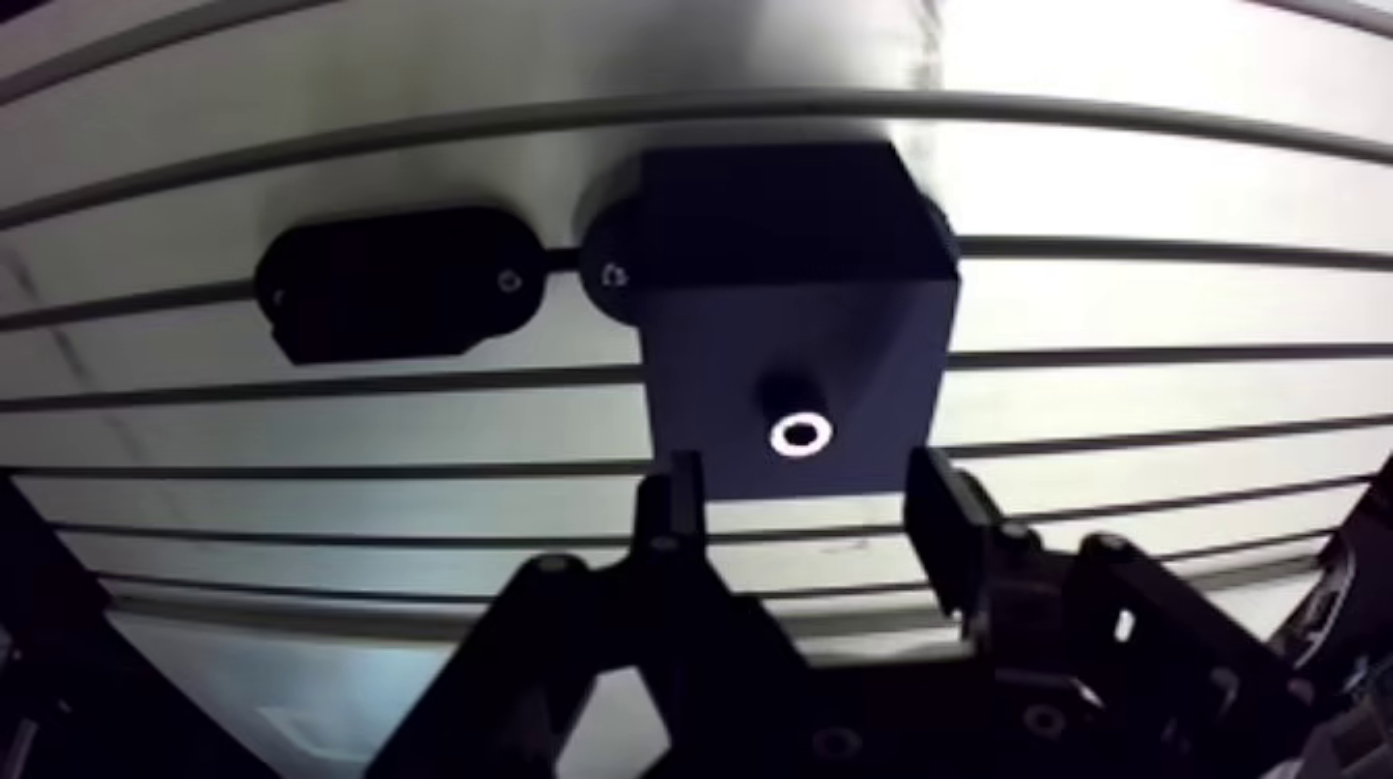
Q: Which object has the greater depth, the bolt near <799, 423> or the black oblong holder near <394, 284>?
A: black oblong holder
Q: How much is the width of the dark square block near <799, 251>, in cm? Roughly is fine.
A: 7
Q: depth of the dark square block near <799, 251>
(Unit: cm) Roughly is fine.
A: 18
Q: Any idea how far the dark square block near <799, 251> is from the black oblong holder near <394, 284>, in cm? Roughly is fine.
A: 13
